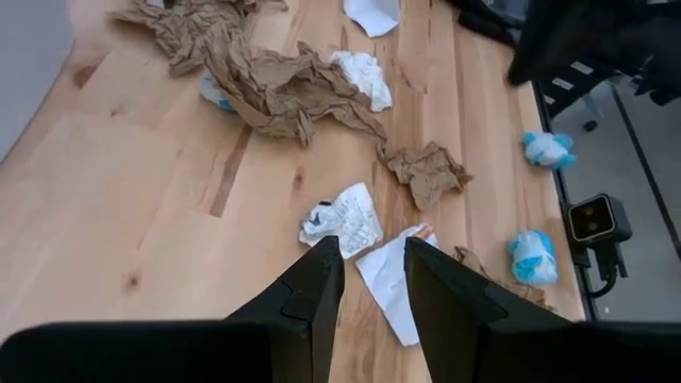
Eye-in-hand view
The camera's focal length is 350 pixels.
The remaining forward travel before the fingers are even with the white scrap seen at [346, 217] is 16.4 centimeters.
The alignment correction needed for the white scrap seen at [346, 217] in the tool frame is 0.8 centimeters to the left and 5.9 centimeters down.
